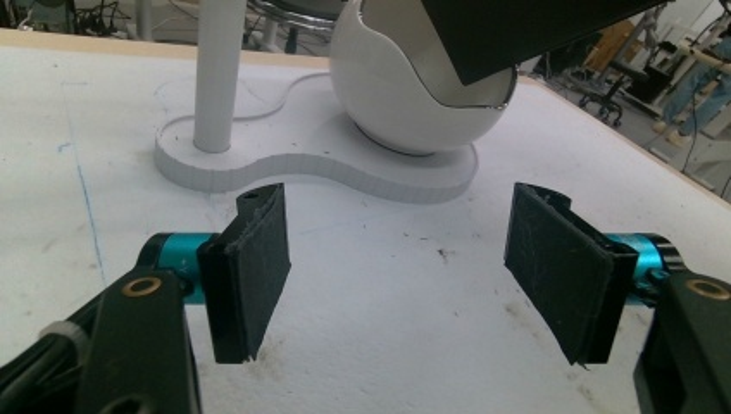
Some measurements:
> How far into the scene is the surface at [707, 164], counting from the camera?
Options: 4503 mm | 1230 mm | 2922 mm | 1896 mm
2922 mm
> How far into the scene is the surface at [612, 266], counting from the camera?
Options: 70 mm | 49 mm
70 mm
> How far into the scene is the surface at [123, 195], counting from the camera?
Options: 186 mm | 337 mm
186 mm
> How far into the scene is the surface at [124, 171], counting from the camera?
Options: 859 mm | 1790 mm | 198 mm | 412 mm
198 mm
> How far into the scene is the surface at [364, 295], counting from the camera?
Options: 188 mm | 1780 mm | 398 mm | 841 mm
188 mm
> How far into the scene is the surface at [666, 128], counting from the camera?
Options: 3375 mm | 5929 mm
3375 mm
